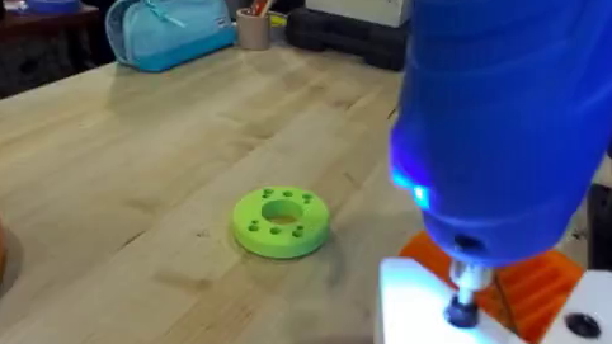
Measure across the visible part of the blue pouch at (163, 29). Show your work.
Physical size ≈ 20.9 cm
Edges: (108, 40), (230, 17)
Size in pixels = √((230 - 108)² + (40 - 17)²) = 124 px
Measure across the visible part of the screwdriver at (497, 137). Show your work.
Physical size ≈ 4.3 cm
Edges: (395, 122), (605, 153)
Size in pixels = √((605 - 395)² + (153 - 122)²) = 212 px
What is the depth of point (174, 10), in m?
0.714
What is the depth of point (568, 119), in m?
0.082
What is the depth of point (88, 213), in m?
0.426
